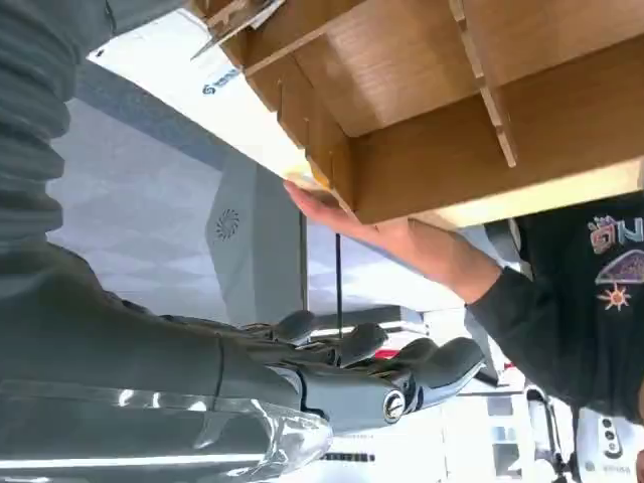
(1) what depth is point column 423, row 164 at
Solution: 243 millimetres
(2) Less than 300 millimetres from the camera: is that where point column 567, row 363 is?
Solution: no
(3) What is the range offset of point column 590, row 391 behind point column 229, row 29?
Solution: 492 millimetres
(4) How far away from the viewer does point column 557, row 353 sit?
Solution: 686 millimetres
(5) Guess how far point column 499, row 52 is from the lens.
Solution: 214 millimetres
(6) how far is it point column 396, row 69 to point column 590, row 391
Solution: 682 millimetres
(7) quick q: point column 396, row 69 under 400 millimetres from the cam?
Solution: yes
